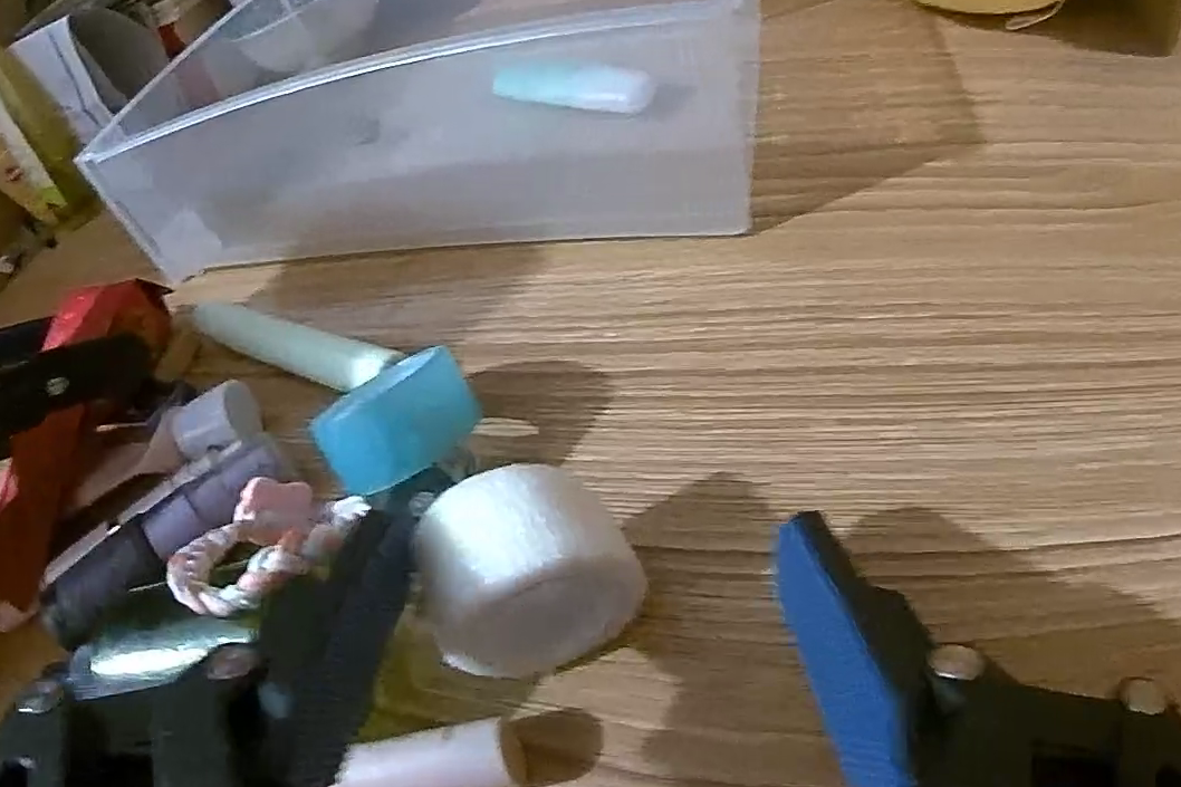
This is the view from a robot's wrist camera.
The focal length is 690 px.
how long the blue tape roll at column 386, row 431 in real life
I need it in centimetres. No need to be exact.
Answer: 4 centimeters
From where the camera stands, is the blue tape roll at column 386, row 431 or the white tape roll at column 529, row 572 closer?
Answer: The white tape roll
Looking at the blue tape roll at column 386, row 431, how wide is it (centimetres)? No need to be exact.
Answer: 2 centimeters
